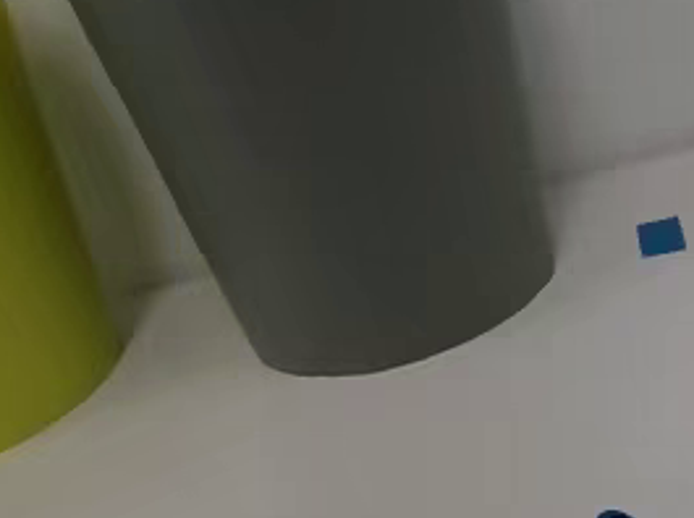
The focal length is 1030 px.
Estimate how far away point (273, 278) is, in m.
0.46
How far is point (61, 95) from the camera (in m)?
0.62
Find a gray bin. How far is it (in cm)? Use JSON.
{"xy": [323, 53], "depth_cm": 39.7}
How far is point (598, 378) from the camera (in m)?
0.39
